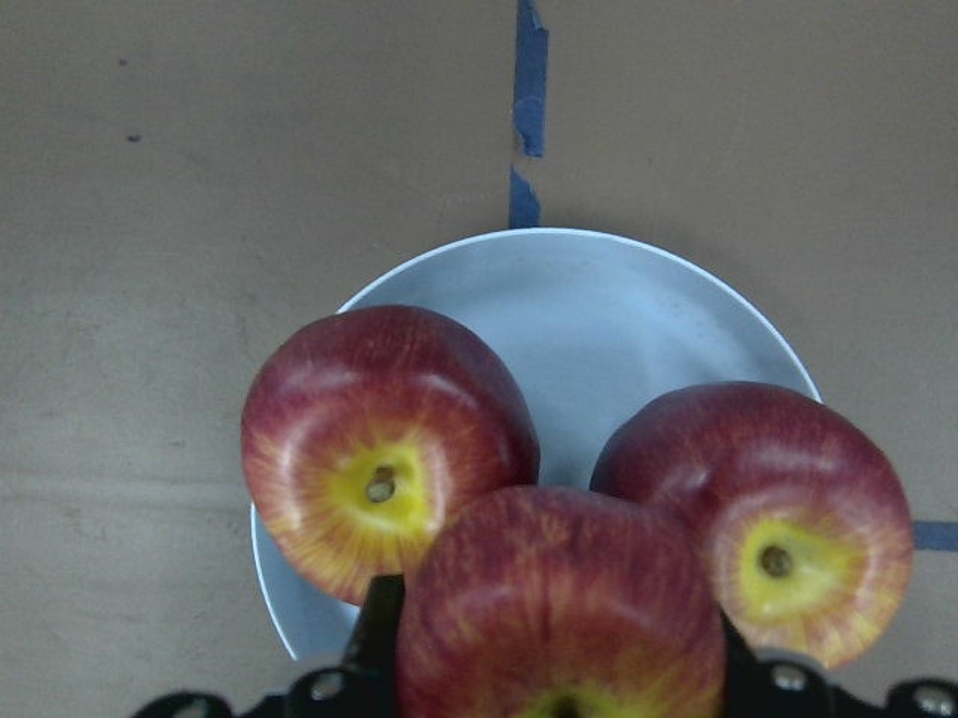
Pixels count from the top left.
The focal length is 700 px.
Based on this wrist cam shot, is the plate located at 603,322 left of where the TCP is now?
nope

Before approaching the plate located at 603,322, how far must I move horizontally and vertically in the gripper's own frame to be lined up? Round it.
It's 0.03 m right and 0.06 m up in the gripper's frame.

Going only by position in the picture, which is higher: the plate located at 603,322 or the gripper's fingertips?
The plate located at 603,322 is higher in the picture.

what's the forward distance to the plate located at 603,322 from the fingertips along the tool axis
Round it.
The plate located at 603,322 is 0.07 m ahead.

